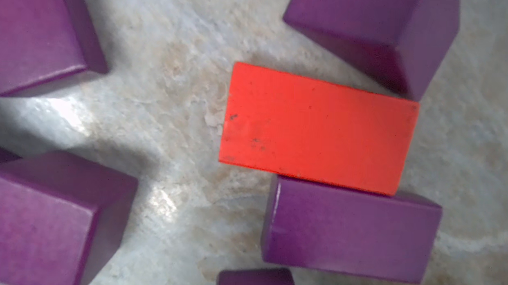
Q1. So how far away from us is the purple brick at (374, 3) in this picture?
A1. 75mm or so.

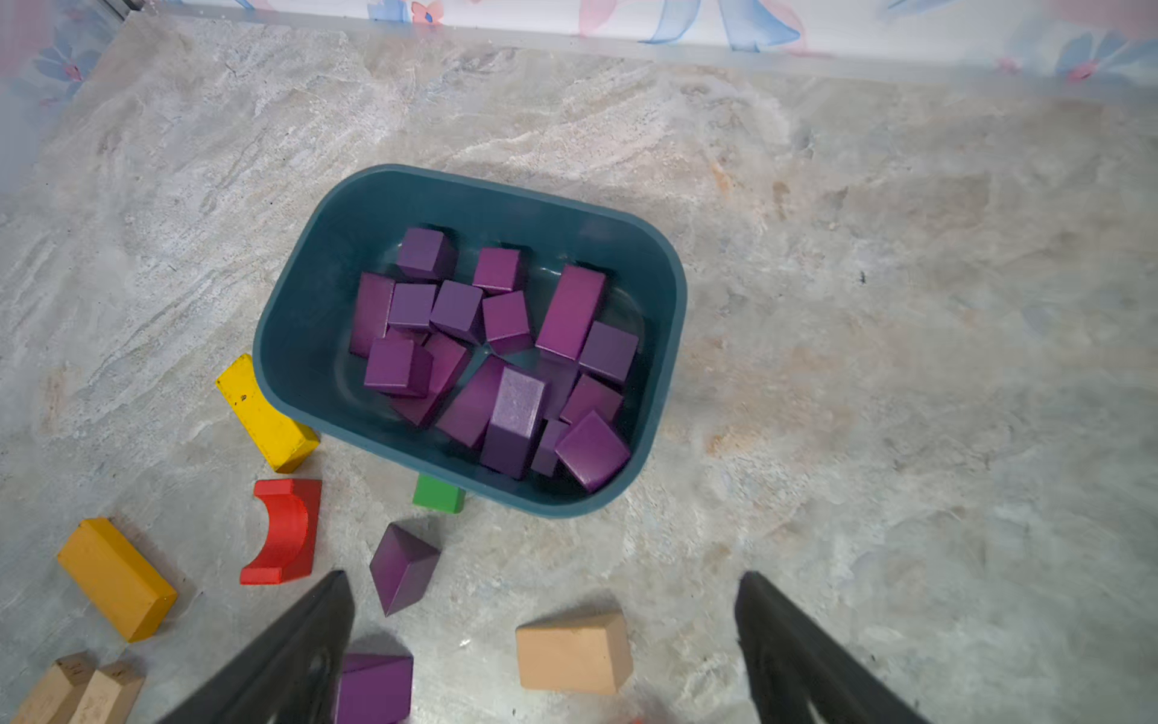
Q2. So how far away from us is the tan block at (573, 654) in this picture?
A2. 217mm or so.

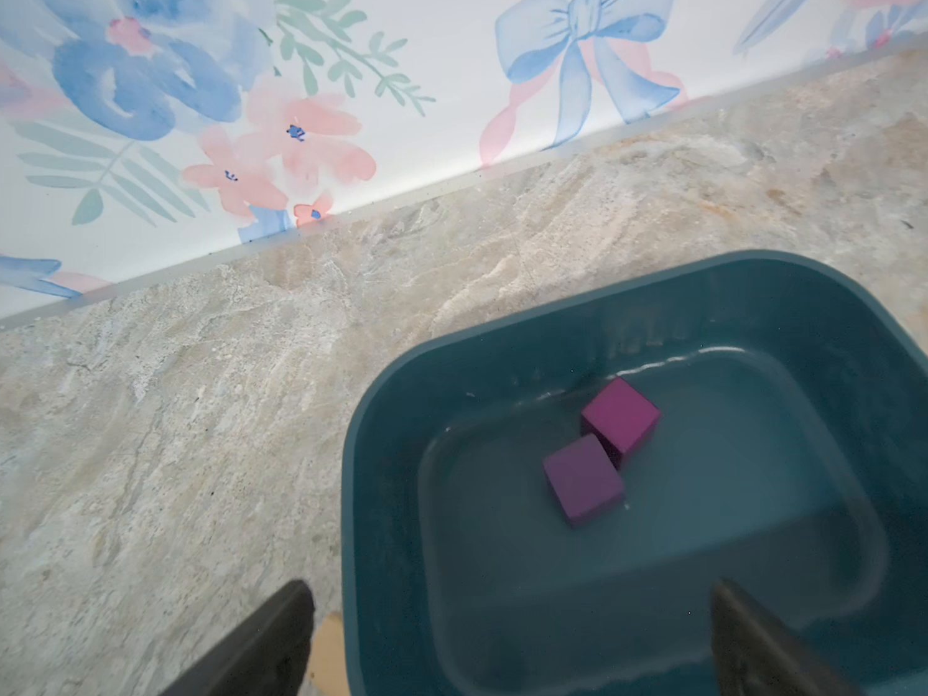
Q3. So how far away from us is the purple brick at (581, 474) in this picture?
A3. 197mm or so.

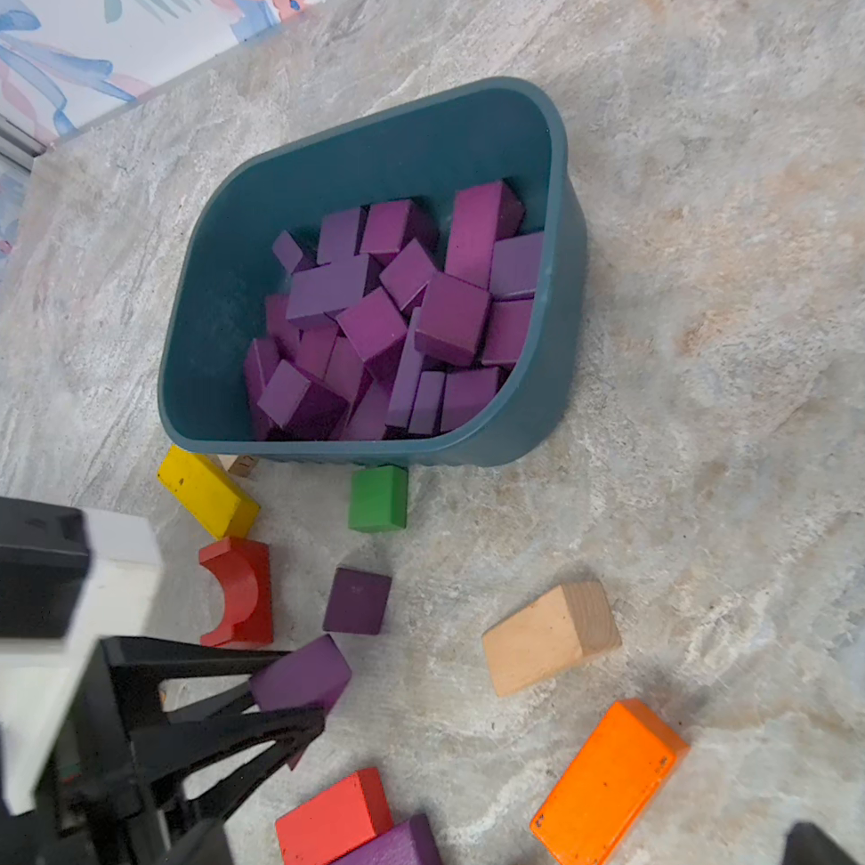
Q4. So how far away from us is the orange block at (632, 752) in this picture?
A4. 236mm or so.

